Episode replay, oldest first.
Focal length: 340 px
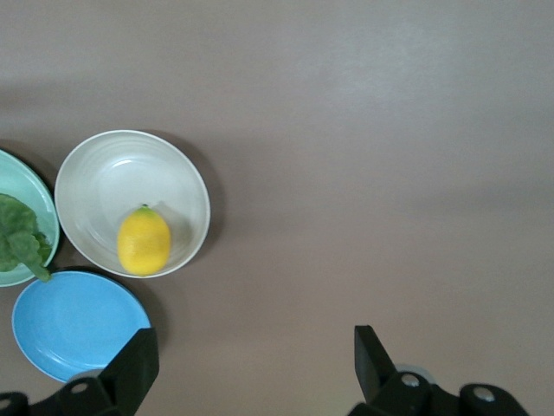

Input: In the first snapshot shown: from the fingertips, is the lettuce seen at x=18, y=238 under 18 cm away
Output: no
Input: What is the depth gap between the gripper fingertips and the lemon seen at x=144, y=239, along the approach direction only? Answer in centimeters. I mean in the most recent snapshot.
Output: 23.3
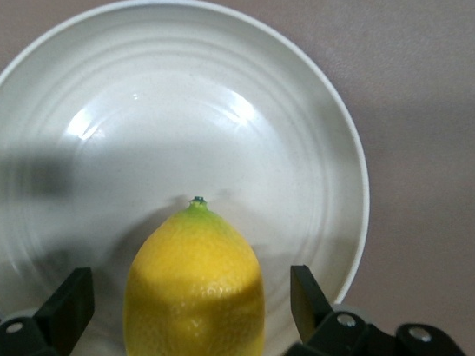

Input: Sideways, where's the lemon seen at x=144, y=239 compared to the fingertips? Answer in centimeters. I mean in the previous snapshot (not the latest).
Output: left 14.6
